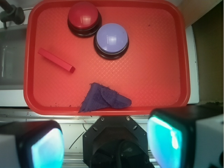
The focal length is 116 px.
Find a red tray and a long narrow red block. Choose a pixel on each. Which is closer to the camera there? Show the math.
Red tray: pixel (157, 70), depth ≈ 29.1 cm
Long narrow red block: pixel (56, 60), depth ≈ 25.9 cm
Comparison: 25.9 < 29.1
Closer: long narrow red block
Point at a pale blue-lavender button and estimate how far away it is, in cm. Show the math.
Position in the image: (111, 39)
Opposite edges: (95, 39), (128, 39)
Size in the image = 128 − 95 = 33 px
Physical size ≈ 7.5 cm
Distance = focal length × physical size ÷ size in the image = 116 × 7.5 ÷ 33 = 26.4 cm
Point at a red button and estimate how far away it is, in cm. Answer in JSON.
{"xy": [84, 15], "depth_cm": 25.7}
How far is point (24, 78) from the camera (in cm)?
27.3
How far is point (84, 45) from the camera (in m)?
0.29
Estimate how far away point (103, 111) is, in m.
0.27
